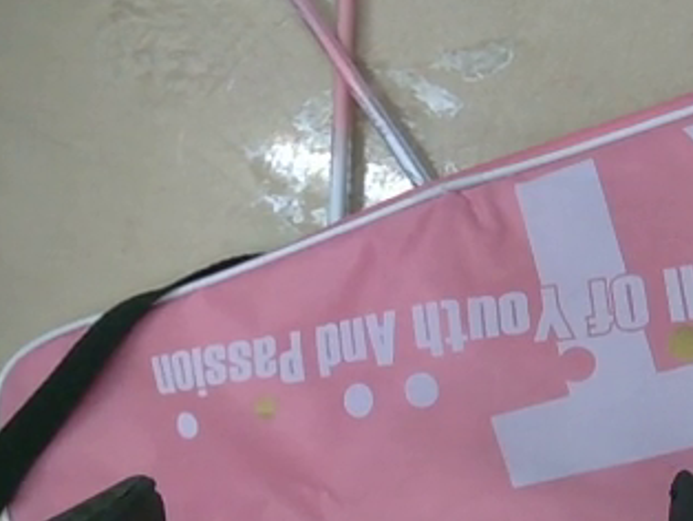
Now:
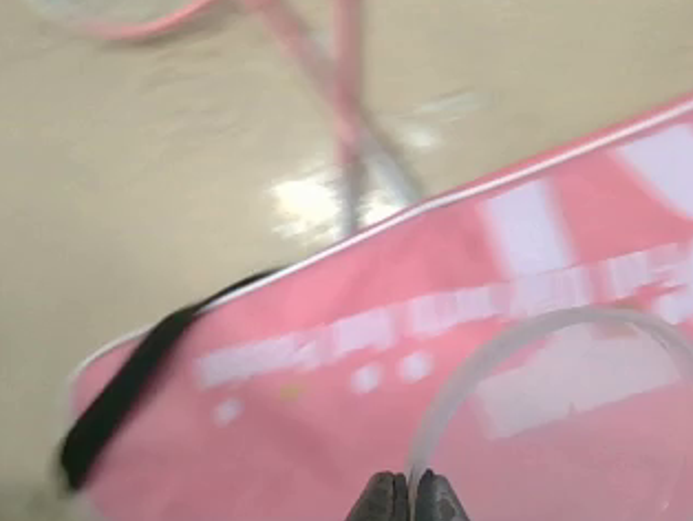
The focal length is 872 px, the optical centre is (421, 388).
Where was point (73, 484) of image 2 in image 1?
[0, 500]
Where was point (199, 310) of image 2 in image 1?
[157, 299]
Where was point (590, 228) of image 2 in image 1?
[650, 227]
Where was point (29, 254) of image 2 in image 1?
out of view
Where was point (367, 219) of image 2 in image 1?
[365, 199]
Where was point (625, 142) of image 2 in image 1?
out of view
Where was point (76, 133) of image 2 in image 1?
[20, 73]
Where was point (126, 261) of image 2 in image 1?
[76, 232]
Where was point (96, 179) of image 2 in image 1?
[42, 131]
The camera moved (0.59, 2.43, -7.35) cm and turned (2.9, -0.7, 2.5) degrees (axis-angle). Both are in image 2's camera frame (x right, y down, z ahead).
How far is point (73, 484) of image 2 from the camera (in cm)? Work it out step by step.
In image 1: (0, 500)
Lens distortion: small
Without the rotation = (0, 500) rotated by (-2.9, 0.7, -2.5) degrees = (16, 563)
Disparity in y = 563 - 484 = 79 px
Pixels from centre = 563 - 388 = 175 px
Depth = (focal length * move down - pixels from centre * move ahead) / disparity = (872 * 2.43 - 175 * (-7.35)) / 79 = (2118.96 - (-1286.25)) / 79 = 3405.21 / 79 = 43.1 cm
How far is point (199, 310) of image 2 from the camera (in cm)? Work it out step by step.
In image 1: (157, 299)
Lens distortion: small
Without the rotation = (157, 299) rotated by (-2.9, 0.7, -2.5) degrees = (167, 355)
Disparity in y = 355 - 310 = 45 px
Pixels from centre = 355 - 388 = -33 px
Depth = (focal length * move down - pixels from centre * move ahead) / disparity = (872 * 2.43 - (-33) * (-7.35)) / 45 = (2118.96 - 242.55) / 45 = 1876.41 / 45 = 41.7 cm
